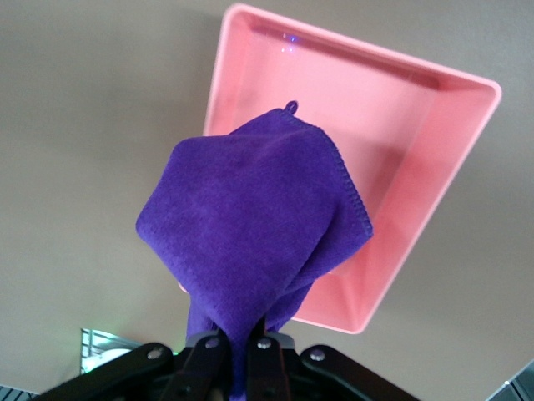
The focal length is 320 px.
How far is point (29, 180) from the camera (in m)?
0.462
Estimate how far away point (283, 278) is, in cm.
14.0
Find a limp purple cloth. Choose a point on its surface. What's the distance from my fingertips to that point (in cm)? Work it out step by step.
Where the fingertips would meet: pixel (247, 319), depth ~ 16.4 cm
Limp purple cloth: pixel (254, 209), depth ~ 14.6 cm
Forward = object depth - fingertip depth = 14.6 - 16.4 = -1.8 cm
Right of the fingertips ~ 0.4 cm
Down from the fingertips ~ -5.6 cm
Total distance = sqrt(forward**2 + right**2 + down**2) = sqrt((-1.8)**2 + 0.4**2 + (-5.6)**2) = 5.9 cm
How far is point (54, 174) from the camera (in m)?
0.453
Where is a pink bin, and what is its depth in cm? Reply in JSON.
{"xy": [405, 117], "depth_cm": 37.8}
